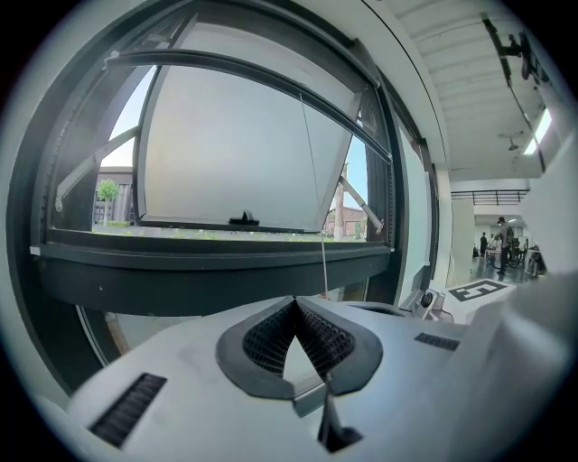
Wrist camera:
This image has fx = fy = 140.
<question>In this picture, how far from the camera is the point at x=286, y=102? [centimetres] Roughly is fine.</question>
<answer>40 centimetres</answer>
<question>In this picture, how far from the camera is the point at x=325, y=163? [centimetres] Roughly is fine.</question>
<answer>58 centimetres</answer>
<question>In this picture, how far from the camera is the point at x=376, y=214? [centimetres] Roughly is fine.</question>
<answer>47 centimetres</answer>
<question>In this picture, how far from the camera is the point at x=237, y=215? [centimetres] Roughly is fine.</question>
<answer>49 centimetres</answer>
